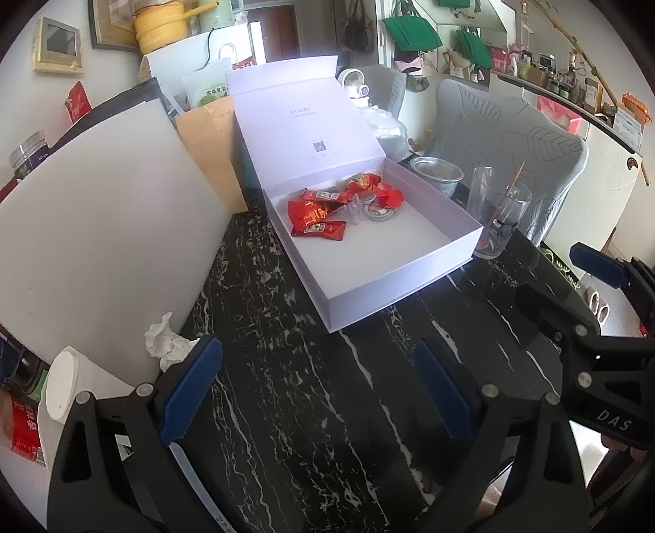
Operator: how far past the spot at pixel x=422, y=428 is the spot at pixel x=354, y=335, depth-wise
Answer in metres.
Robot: 0.076 metres
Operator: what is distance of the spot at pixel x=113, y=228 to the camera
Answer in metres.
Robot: 0.182 metres
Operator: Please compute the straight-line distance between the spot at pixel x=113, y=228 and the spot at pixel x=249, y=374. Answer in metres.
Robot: 0.202 metres
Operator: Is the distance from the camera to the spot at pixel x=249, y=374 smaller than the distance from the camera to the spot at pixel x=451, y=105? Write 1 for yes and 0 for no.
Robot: 1
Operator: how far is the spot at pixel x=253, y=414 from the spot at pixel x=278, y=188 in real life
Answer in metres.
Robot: 0.307 metres
